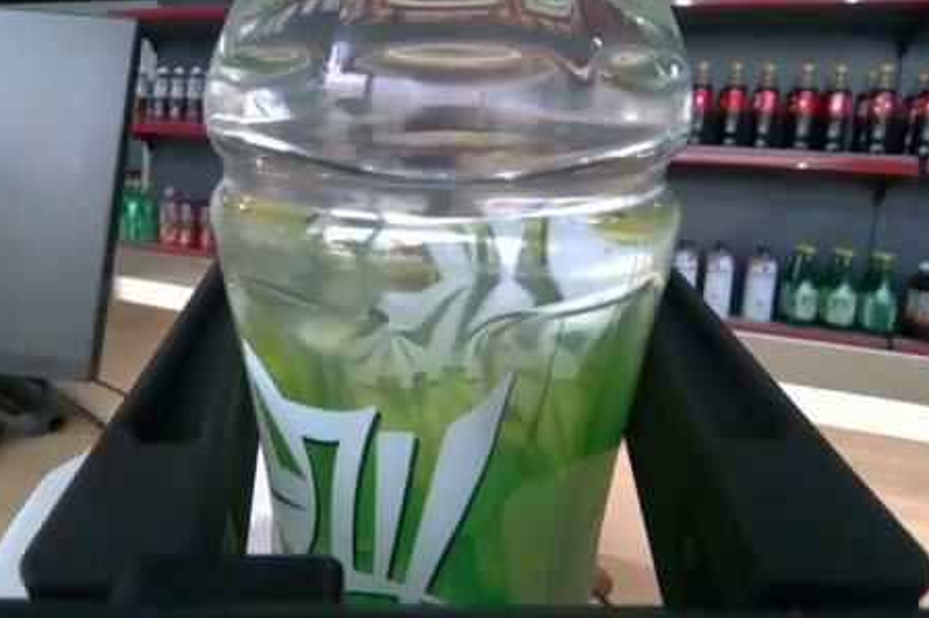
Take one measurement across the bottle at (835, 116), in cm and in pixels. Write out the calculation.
Real span ~ 19.2 cm
Edge pixels: (834, 152), (838, 67)
Apparent span = sqrt((838 - 834)**2 + (152 - 67)**2) = 85 px
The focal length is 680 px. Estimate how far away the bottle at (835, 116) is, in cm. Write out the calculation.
Distance = focal length * real span / apparent span = 680 * 19.2 / 85 = 153.6 cm
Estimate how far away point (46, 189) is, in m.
0.531
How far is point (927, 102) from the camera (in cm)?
144.1
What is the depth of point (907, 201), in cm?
158.4
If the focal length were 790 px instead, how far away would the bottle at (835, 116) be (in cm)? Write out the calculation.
Distance = focal length * real span / apparent span = 790 * 19.2 / 85 = 178.4 cm
